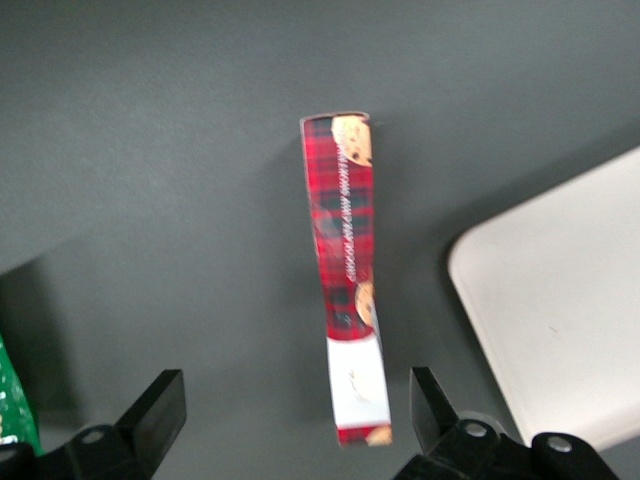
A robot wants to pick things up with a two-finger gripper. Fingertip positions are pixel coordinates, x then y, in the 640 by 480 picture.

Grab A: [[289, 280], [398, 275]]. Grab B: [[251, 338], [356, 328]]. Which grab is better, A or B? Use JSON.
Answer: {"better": "A", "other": "finger_hits_object"}

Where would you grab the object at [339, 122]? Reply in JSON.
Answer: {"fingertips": [[308, 289], [383, 281]]}

